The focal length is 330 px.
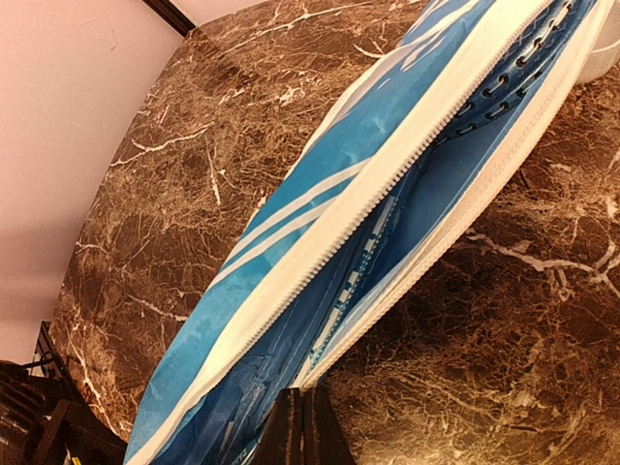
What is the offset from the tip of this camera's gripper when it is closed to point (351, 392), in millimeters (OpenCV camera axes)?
(34, 57, 114)

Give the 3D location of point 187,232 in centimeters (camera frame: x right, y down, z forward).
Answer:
(-12.5, 0.0, 35.2)

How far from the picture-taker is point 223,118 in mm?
396

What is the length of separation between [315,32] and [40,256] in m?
0.618

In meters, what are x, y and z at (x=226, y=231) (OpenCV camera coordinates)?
(-0.073, -0.002, 0.320)

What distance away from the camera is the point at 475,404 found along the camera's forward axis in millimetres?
165

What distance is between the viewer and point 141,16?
568mm

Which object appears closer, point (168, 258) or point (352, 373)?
point (352, 373)

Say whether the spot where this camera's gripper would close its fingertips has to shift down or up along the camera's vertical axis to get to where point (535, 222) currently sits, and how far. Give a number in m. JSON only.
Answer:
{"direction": "up", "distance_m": 0.059}

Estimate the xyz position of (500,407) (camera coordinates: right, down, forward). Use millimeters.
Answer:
(120, 105, 156)

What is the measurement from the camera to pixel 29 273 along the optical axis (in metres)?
0.490

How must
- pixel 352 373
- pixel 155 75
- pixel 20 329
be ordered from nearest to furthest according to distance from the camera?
pixel 352 373 < pixel 20 329 < pixel 155 75

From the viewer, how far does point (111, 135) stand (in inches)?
23.26

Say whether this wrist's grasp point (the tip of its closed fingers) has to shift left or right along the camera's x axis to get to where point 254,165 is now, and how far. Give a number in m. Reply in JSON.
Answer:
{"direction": "left", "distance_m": 0.048}

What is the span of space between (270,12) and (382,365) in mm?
523

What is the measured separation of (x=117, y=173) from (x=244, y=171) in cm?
32.2

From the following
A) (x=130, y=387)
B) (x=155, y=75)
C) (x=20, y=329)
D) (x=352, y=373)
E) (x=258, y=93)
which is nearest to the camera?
(x=352, y=373)

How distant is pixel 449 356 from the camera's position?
18.5 centimetres

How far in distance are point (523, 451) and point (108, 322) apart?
45.9 cm

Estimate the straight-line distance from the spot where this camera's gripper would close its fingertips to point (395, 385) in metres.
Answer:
0.127

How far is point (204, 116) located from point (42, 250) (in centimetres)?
42.4

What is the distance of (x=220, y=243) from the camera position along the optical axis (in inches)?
12.55

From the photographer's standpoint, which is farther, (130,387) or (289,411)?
(130,387)

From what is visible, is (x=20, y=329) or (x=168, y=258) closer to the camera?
(x=168, y=258)

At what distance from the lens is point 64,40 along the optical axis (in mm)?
453

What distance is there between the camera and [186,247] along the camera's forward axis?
34.4 cm

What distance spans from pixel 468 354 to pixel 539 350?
0.046m
